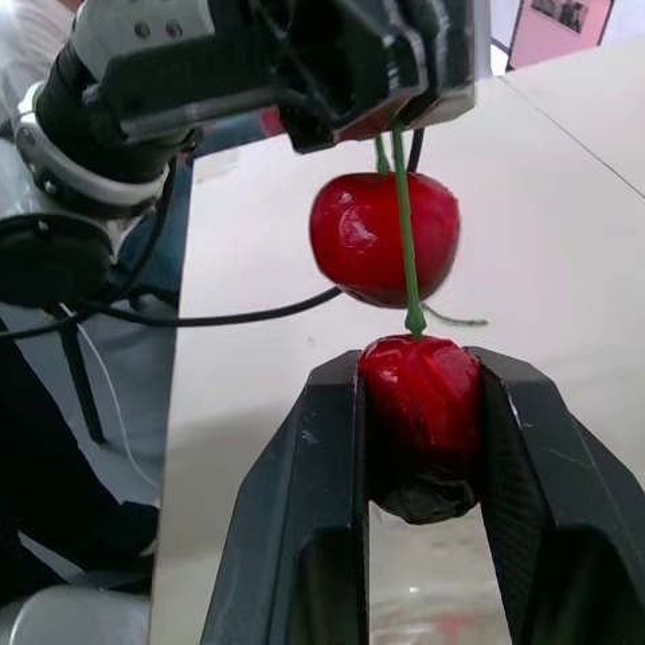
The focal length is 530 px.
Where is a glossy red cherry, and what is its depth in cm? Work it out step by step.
Location: (422, 382)
Edges: (418, 341), (424, 523)
Size in pixels = sqrt((424 - 418)**2 + (523 - 341)**2) = 182 px
Physical size ~ 2.9 cm
Depth = focal length * physical size / size in pixels = 530 * 2.9 / 182 = 8.4 cm
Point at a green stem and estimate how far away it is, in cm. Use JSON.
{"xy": [415, 323], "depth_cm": 9.5}
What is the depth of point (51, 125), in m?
0.205
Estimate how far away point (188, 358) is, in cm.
38.7
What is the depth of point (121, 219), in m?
0.249
